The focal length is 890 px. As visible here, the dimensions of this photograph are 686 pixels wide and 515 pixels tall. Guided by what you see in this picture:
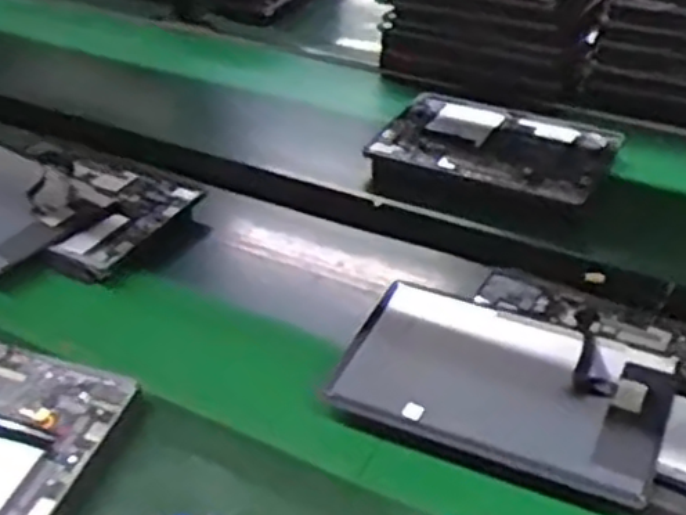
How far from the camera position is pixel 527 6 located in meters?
1.106

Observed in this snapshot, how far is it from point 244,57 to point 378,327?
752 mm

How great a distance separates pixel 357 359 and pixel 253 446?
0.362ft

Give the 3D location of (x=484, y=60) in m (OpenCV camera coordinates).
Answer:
(0.183, -0.255, 1.152)

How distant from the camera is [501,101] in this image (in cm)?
115.9

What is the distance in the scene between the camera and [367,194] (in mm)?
994

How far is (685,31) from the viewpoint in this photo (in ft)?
3.445

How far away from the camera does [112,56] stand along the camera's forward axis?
1407 millimetres

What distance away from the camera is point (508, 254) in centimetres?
92.6

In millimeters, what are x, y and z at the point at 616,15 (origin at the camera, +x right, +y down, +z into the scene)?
(329, -290, 1075)

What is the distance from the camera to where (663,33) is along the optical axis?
41.82 inches

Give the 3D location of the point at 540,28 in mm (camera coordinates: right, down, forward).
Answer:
(245, -285, 1110)

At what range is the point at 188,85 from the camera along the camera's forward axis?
1383mm

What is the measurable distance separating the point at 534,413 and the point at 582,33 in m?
0.579

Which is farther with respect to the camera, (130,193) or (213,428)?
(130,193)

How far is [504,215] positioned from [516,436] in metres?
0.328

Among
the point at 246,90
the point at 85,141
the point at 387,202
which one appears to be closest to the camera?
the point at 387,202

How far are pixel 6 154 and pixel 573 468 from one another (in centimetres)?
75.7

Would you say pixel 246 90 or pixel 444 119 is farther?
pixel 246 90

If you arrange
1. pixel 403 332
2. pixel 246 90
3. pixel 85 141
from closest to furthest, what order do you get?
pixel 403 332 < pixel 85 141 < pixel 246 90

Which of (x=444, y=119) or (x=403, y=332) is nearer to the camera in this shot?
(x=403, y=332)

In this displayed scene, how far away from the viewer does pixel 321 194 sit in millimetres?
1021

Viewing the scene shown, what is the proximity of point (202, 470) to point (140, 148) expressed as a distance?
522 mm
